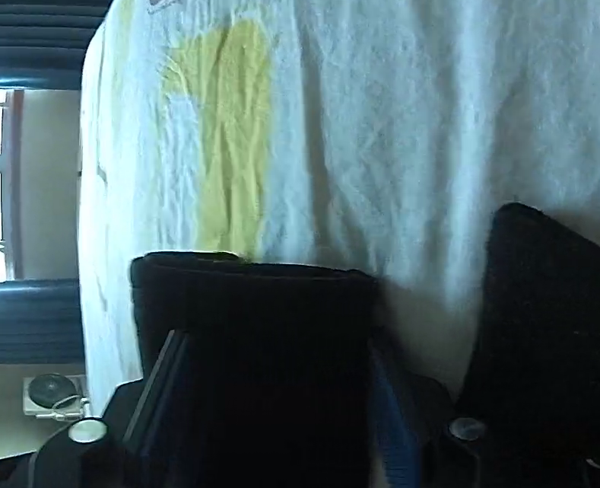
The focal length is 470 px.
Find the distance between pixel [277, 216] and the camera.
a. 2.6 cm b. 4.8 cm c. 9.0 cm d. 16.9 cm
d.
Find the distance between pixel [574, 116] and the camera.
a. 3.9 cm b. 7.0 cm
b.
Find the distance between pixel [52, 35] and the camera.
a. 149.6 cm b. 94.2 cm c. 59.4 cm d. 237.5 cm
d.
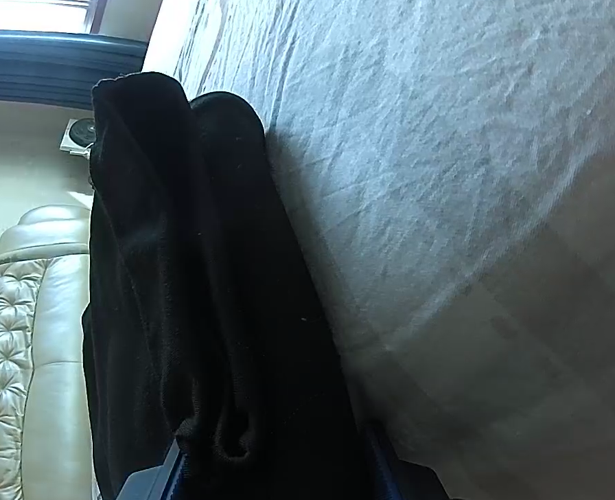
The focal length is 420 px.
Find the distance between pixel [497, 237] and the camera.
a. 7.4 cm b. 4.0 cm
a.
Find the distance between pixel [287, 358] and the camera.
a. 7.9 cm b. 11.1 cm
b.
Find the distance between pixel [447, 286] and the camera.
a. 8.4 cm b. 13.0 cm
a.
